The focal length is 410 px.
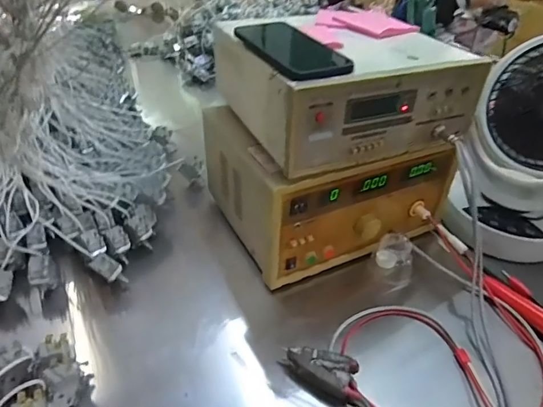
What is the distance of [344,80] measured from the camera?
1.410 ft

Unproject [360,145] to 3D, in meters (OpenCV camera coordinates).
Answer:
(0.105, -0.069, 0.487)

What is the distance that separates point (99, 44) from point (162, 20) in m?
0.731

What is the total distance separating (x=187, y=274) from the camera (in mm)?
591

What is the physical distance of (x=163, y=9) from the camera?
180.5 centimetres

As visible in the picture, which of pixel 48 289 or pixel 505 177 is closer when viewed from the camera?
pixel 48 289

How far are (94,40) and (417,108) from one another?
1.024 metres

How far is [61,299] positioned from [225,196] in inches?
10.72

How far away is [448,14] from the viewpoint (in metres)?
1.429

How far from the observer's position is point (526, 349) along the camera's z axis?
511mm

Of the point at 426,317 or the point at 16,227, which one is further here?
the point at 16,227

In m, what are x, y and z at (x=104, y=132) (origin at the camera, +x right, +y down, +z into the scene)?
(-0.322, -0.137, 0.794)

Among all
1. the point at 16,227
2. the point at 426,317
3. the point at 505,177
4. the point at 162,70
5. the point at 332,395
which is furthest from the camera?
the point at 162,70

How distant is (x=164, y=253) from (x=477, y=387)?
447mm

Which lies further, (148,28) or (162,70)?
(148,28)

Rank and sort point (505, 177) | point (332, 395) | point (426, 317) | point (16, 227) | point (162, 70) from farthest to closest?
point (162, 70) → point (505, 177) → point (16, 227) → point (426, 317) → point (332, 395)

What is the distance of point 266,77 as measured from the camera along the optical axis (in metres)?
0.463

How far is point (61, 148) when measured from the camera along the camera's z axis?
721 millimetres

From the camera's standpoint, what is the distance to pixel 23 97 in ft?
2.509

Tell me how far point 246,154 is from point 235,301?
0.200 m

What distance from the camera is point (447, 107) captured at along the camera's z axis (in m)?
0.515

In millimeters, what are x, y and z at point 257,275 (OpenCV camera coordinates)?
(-21, 106, 607)

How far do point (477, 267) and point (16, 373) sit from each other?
546 millimetres
